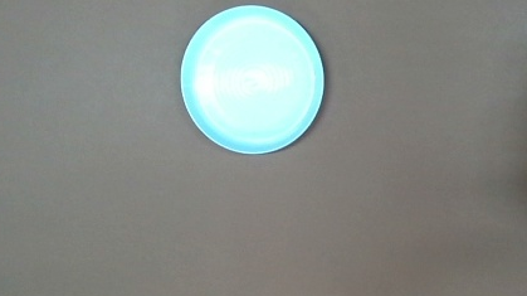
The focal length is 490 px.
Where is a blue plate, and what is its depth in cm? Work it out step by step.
Location: (252, 68)
Edge pixels: (252, 6), (252, 153)
Size in pixels = 153 − 6 = 147 px
Real size ≈ 18.3 cm
Distance from the camera = focal length × real size / size in pixels = 490 × 18.3 / 147 = 61.0 cm
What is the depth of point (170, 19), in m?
0.632
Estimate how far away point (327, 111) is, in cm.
64.5
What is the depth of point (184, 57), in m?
0.620
